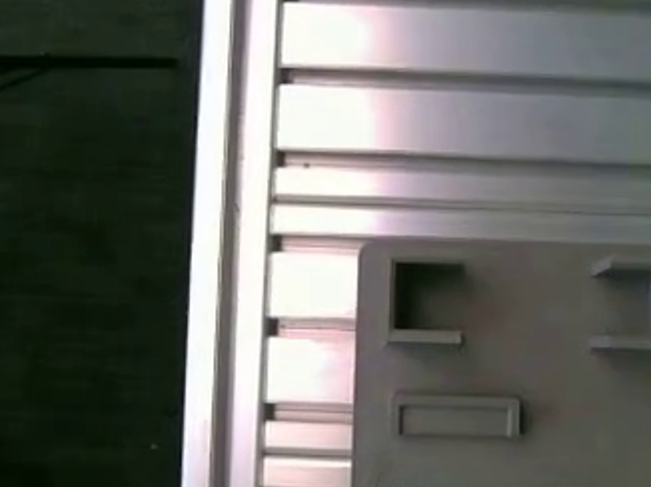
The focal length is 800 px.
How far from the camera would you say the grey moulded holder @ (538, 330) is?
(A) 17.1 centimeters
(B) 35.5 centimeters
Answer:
B
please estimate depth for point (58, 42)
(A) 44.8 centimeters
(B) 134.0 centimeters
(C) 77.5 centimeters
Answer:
B
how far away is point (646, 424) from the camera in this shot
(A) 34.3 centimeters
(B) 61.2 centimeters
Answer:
A
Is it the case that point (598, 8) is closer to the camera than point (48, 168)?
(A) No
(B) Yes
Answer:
B
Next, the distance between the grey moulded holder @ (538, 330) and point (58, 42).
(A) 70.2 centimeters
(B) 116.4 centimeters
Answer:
B
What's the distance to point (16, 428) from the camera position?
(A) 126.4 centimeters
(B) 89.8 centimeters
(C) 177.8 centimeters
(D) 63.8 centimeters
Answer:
A
